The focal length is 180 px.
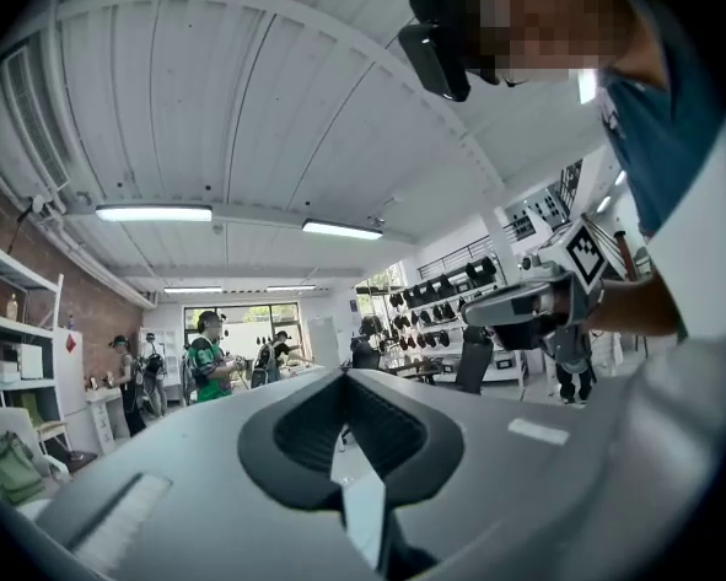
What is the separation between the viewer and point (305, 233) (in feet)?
10.152

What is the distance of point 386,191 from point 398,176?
32.2cm

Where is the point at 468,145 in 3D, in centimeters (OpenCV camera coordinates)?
(139.3, -182.9, 183.4)

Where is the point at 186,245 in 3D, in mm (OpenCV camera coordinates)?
(-2819, -707, 2173)

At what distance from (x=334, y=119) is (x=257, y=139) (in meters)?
0.711

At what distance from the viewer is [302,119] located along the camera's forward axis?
1.160 m

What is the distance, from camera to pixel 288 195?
205.1 centimetres

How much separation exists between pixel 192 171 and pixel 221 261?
2.291 metres

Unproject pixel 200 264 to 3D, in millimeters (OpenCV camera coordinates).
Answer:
(-3202, -486, 2883)

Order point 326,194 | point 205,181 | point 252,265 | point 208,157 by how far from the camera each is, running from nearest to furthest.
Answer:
point 208,157 → point 205,181 → point 326,194 → point 252,265

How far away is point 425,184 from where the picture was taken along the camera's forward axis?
2572 mm

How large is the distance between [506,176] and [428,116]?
1.870 m

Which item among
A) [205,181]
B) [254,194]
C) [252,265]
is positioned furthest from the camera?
[252,265]

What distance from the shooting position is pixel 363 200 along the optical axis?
2.616m

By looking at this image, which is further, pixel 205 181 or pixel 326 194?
pixel 326 194

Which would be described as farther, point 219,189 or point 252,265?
point 252,265

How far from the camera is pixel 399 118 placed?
4.491 ft

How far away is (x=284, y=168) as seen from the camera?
5.345 feet

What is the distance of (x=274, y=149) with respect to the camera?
53.25 inches

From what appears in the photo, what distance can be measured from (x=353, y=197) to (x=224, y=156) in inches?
67.36

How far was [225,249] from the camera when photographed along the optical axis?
2.730 metres

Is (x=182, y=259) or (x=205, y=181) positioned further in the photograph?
(x=182, y=259)

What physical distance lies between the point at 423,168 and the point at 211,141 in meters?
2.452
